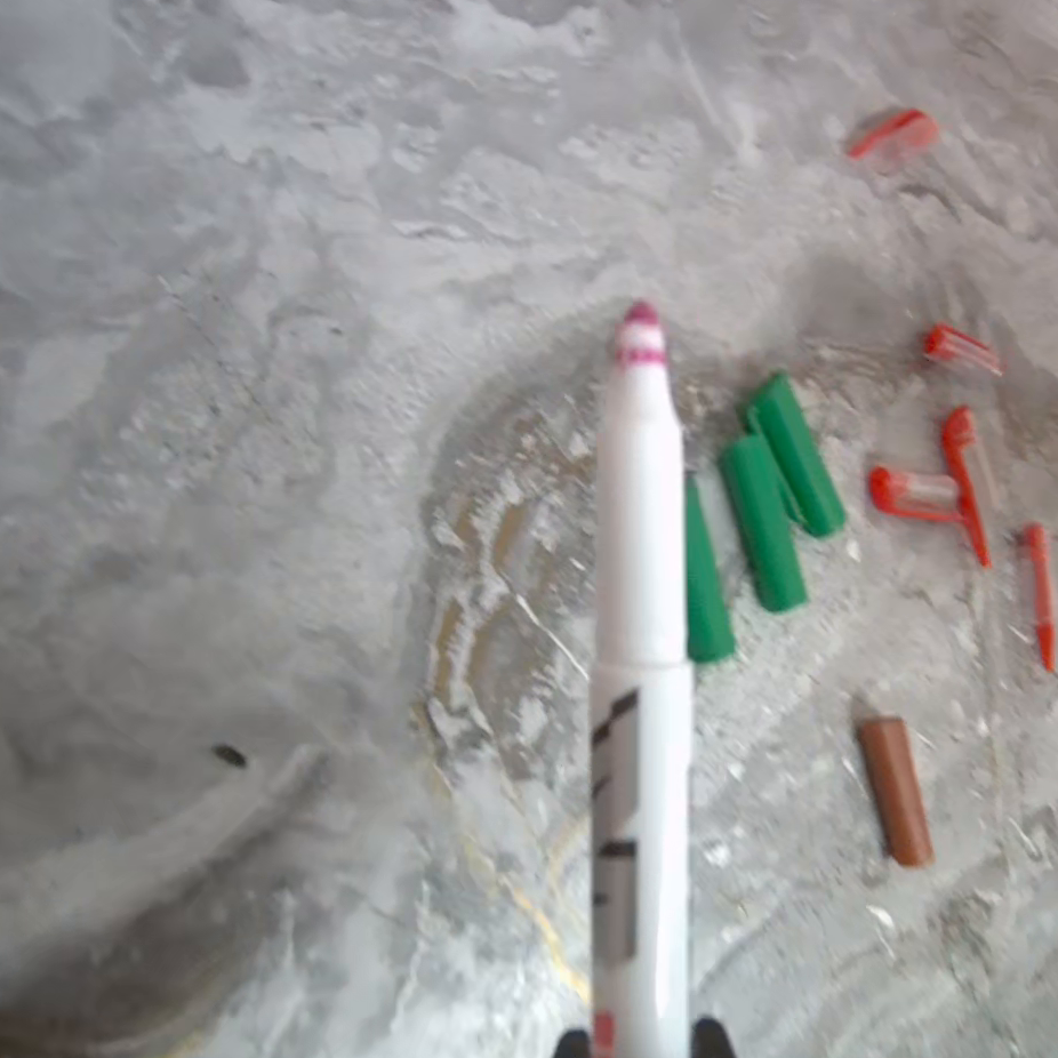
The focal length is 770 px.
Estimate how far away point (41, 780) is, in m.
0.10
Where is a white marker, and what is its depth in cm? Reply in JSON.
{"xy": [626, 1047], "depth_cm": 7.5}
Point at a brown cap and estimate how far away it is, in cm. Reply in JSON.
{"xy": [884, 742], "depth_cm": 21.2}
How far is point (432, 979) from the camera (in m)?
0.14
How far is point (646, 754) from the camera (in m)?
0.07
